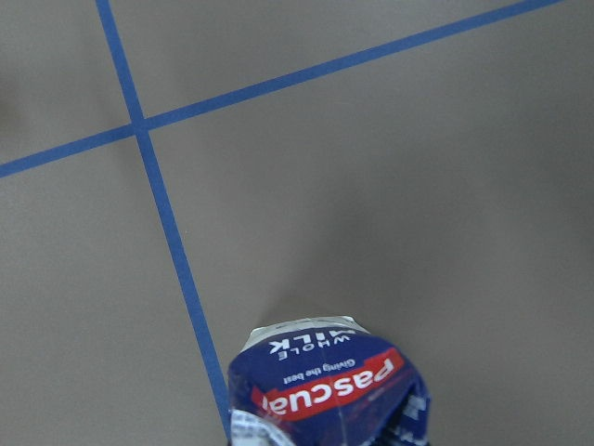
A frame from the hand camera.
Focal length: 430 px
Input: So how far away from us is the spot at (170,131) in this picture? Roughly is fine.
Output: About 13 inches from the camera.
Input: distance camera the spot at (209,191)
Roughly is fine.
Output: The camera is 13 inches from the spot at (209,191).
Input: What distance is the spot at (275,124) from the camera at? Roughly is fine.
Output: I'd estimate 13 inches.
Input: what is distance of the spot at (144,415) to the camera
Roughly is fine.
Output: The camera is 12 inches from the spot at (144,415).
